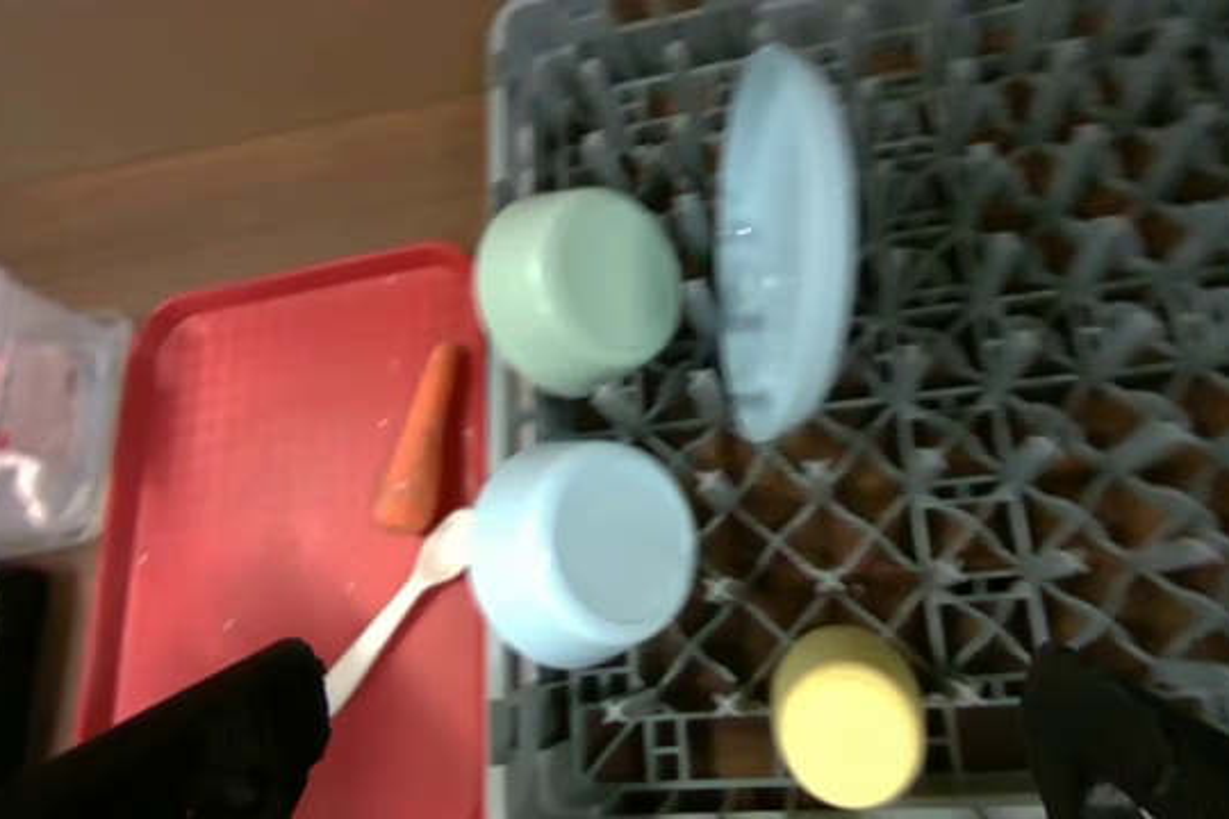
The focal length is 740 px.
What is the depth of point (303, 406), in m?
0.53
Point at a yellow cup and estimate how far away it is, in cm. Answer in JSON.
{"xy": [847, 692], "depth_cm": 30.2}
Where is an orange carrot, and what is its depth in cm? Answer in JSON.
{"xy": [408, 499], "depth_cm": 45.9}
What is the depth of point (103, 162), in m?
0.65
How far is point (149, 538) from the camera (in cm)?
53.2
